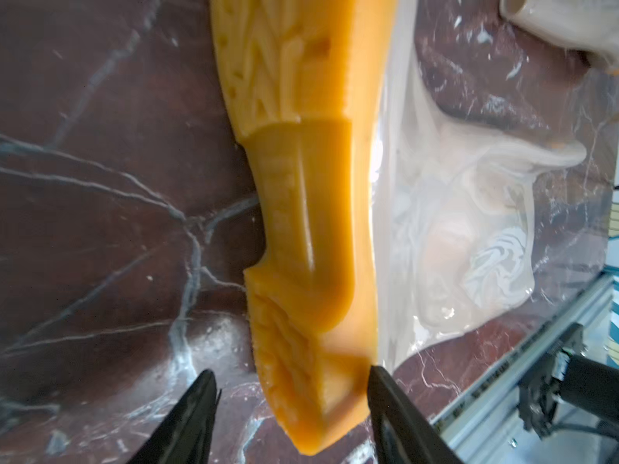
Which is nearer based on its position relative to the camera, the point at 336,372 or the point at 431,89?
the point at 336,372

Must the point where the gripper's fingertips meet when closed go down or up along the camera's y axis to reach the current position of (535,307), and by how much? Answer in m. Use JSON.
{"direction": "down", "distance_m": 0.041}

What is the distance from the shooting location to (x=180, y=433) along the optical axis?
0.209 ft

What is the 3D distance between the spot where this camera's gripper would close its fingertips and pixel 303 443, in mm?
26

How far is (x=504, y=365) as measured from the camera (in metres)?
0.35

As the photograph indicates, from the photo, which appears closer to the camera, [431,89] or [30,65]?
[30,65]

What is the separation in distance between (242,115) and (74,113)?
60 mm

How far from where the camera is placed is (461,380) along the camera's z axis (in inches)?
10.51

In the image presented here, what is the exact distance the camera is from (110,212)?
9.5 cm

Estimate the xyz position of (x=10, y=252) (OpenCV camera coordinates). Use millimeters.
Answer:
(-102, 6, 80)

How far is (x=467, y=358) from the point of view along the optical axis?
0.27 m

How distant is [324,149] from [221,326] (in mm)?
95

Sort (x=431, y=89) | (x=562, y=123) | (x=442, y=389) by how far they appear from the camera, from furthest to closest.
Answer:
(x=562, y=123)
(x=442, y=389)
(x=431, y=89)

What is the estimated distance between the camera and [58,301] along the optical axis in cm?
8.9

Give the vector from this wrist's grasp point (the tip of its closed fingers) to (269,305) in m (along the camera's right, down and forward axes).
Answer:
(-0.010, -0.022, 0.010)

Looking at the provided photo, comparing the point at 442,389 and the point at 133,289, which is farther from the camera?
the point at 442,389

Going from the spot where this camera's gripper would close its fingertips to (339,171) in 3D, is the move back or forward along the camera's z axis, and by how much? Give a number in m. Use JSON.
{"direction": "back", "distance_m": 0.018}

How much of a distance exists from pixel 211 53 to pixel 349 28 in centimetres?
7.3

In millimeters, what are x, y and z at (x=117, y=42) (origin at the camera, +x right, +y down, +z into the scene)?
(-72, -66, 91)

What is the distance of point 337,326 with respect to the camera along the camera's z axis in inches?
3.38

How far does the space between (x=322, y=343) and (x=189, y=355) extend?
0.07 meters

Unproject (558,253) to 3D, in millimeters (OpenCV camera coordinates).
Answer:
(340, 27, 384)

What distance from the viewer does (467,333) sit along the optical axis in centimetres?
26.3

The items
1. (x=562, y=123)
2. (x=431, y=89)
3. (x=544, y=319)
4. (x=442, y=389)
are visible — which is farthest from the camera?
(x=544, y=319)

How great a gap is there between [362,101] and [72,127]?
100 mm

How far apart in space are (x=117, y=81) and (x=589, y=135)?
1.856 feet

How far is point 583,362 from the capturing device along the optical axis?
37.5 cm
